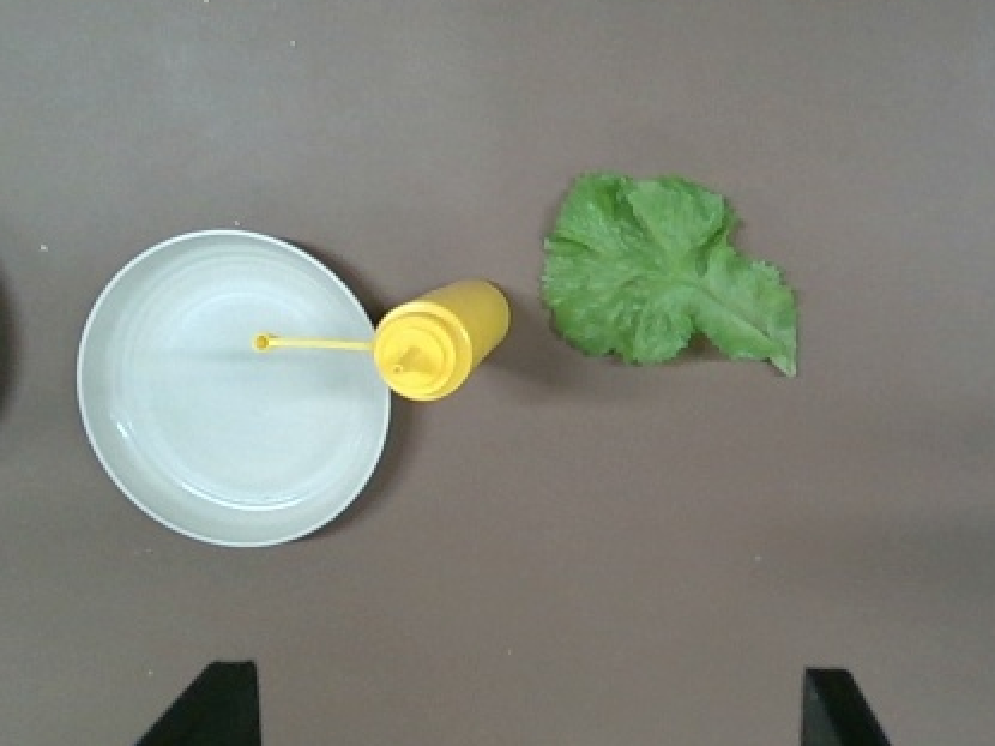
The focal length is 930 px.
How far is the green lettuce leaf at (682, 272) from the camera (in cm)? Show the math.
Real size ≈ 14.2 cm
Opposite edges: (546, 262), (783, 280)
Size in pixels = √((783 - 546)² + (280 - 262)²) = 238 px
Distance from the camera = focal length · real size / size in pixels = 930 · 14.2 / 238 = 55.5 cm
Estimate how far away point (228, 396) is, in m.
0.59
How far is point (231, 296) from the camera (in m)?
0.57
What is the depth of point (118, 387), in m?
0.58
